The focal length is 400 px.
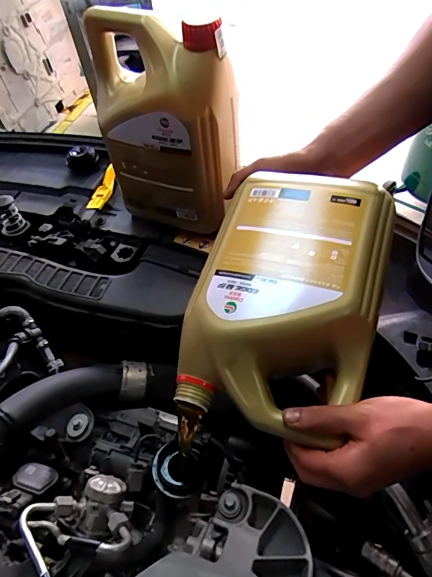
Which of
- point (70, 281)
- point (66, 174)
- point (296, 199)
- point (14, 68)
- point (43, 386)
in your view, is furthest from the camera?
point (14, 68)

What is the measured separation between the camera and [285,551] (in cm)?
42.5

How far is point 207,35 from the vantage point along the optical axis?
1.376 feet

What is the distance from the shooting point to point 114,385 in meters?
0.56

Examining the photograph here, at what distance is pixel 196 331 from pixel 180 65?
0.30 m

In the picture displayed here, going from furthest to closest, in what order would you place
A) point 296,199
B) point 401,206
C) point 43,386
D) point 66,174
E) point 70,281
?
point 401,206 > point 66,174 > point 70,281 > point 43,386 > point 296,199

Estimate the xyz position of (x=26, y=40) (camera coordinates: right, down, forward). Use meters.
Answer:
(-1.094, -1.432, 2.314)

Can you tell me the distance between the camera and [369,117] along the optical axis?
44.1 centimetres

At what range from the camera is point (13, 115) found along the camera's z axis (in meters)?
2.33

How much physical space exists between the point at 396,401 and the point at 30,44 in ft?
9.22

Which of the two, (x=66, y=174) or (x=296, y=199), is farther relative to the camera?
(x=66, y=174)

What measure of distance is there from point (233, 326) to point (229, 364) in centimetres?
3.7

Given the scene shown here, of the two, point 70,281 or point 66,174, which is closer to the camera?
point 70,281

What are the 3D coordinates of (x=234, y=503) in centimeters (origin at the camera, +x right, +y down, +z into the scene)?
(2.1, 23.6, 44.0)

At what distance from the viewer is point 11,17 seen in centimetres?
220.8

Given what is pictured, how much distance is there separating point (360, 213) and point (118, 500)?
0.40 meters

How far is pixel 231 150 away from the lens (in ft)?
1.73

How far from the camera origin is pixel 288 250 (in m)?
0.39

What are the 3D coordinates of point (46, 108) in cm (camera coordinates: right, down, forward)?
(-107.3, -113.8, 252.7)

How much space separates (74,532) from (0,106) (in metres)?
2.42

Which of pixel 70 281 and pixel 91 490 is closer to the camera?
pixel 91 490

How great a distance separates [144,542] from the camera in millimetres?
408

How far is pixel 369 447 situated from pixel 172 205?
0.40 m
